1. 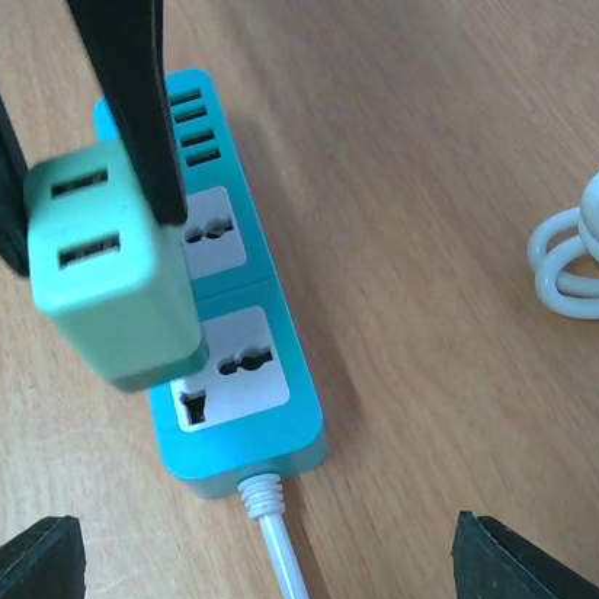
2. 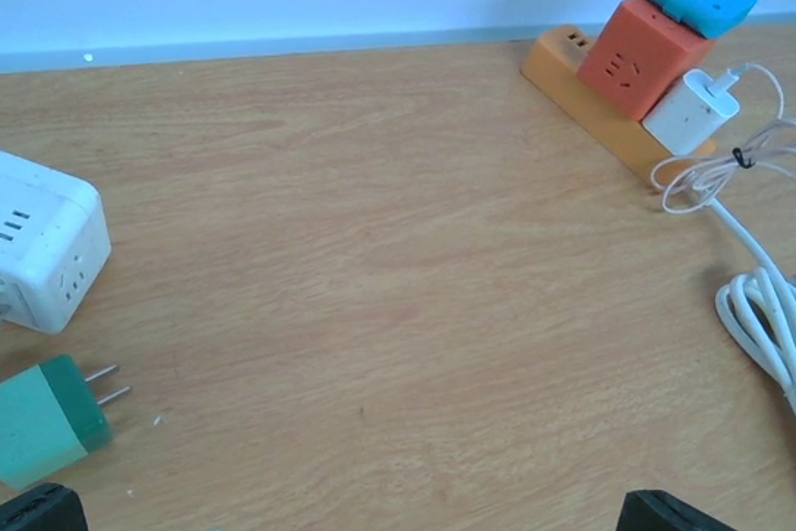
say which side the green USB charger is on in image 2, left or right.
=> Left.
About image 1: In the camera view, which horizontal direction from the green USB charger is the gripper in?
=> Right.
